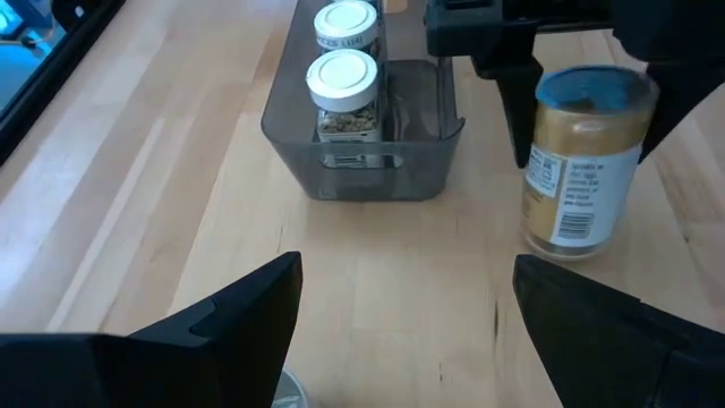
* **the round jar at pixel (580, 164) range from camera:** 193 mm
* **est. length of the round jar at pixel (580, 164):** 119 mm
* **the round jar at pixel (580, 164) width estimate:** 55 mm
